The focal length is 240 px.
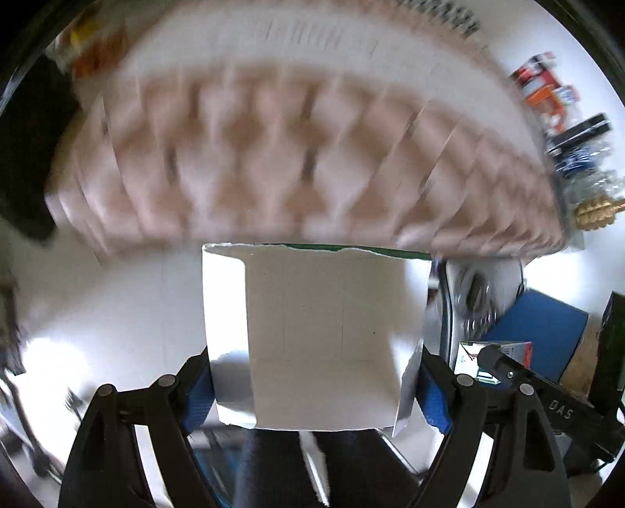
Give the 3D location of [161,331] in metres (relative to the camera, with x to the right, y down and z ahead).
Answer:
(-0.615, 0.263, 0.794)

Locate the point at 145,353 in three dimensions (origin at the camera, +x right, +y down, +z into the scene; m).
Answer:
(-0.706, 0.365, 0.766)

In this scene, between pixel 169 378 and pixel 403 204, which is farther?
pixel 403 204

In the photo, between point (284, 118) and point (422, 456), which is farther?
point (422, 456)

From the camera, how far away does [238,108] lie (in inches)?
7.56

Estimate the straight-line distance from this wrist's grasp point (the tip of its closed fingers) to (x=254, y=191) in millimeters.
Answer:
127

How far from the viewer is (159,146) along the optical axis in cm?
17.3

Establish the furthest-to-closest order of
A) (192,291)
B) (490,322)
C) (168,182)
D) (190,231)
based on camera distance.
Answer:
(192,291) > (490,322) > (190,231) > (168,182)

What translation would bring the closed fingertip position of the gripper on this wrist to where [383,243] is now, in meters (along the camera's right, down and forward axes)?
(0.097, -0.068, 0.189)

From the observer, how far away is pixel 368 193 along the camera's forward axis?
0.21 m

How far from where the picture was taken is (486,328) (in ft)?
1.86

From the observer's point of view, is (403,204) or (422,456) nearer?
(403,204)

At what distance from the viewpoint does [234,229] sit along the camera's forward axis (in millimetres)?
250

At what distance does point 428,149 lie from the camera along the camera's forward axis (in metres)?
0.23

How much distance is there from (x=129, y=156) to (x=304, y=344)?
243 millimetres

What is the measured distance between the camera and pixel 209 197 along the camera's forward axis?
186mm

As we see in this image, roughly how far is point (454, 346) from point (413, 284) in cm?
62.3

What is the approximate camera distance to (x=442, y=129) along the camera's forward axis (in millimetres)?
245

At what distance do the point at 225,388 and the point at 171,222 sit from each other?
0.20 m

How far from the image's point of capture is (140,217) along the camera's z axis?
195 mm

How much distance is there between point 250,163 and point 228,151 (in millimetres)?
25

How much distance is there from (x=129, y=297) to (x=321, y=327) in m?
1.05

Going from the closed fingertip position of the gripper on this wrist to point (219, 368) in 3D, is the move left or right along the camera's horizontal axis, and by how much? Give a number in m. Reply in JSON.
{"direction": "left", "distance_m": 0.035}

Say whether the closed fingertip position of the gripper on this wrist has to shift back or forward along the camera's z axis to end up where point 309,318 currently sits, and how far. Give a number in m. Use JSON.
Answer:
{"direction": "back", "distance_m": 0.049}

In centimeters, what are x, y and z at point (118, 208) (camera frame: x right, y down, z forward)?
(-19.6, -5.9, 17.3)

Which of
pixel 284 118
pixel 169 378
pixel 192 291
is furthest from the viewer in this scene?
pixel 192 291

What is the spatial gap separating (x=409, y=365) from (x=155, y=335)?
3.323 ft
